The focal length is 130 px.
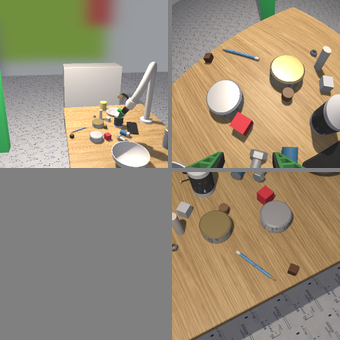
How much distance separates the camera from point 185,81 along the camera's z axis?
1.115ft

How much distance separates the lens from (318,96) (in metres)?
0.283

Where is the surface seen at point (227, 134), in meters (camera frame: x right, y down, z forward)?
(-0.065, 0.111, 0.259)

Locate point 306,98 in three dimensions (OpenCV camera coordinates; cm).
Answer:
(12.3, 3.1, 28.4)

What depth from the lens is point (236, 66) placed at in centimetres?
34.3

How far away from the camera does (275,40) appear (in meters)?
0.380

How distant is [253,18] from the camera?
1757 millimetres

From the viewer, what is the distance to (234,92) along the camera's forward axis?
26.7 centimetres

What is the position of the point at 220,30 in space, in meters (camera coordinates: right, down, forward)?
(-0.510, -0.796, 1.687)

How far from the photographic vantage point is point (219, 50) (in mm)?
383

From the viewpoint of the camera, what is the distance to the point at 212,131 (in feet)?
0.868

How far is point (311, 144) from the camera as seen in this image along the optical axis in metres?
0.232
